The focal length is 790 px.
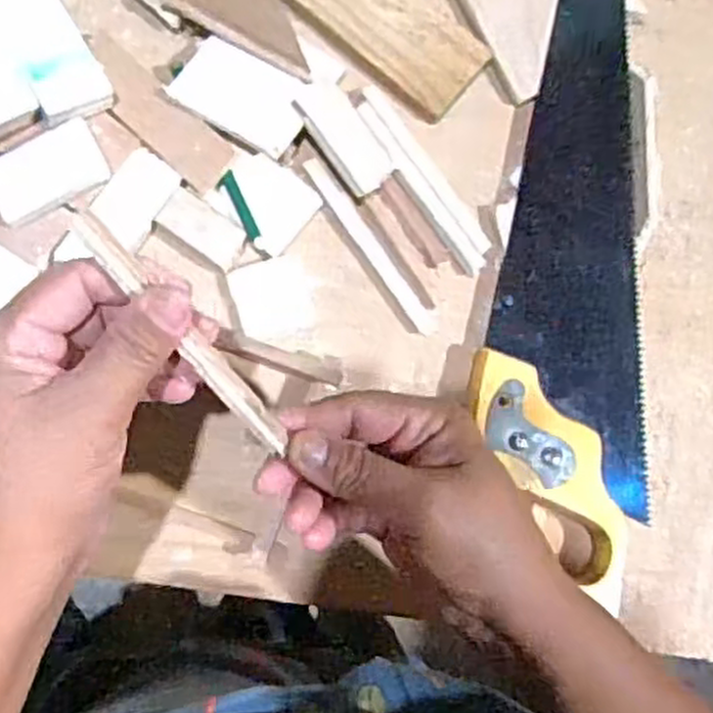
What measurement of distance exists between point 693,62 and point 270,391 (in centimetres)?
33.1

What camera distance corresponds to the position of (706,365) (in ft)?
1.633

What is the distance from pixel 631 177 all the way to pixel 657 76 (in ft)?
0.247

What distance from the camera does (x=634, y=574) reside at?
464 millimetres

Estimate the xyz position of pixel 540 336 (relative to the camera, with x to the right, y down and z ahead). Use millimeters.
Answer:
(102, -10, 473)

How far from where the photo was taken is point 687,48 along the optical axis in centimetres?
52.6

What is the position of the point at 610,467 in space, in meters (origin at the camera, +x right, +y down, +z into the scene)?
(0.140, 0.064, 0.464)

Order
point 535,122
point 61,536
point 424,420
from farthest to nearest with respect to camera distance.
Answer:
point 535,122
point 424,420
point 61,536

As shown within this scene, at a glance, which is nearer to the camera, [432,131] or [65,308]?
[65,308]

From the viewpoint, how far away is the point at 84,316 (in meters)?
0.277

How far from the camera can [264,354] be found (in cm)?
42.8

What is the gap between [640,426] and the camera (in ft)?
1.561

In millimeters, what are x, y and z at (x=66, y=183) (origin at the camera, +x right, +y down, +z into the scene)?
(-161, -95, 425)

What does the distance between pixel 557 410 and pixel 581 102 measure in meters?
0.184

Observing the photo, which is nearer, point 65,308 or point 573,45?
point 65,308

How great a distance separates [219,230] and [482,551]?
0.792 ft

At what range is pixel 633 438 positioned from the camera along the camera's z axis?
1.553ft

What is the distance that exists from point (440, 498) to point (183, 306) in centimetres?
12.0

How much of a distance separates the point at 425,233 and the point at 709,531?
9.40 inches

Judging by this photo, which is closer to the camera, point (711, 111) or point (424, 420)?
point (424, 420)

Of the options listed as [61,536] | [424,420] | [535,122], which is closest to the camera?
[61,536]

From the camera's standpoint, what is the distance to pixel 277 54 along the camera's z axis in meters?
0.460

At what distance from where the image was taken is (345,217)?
18.39 inches
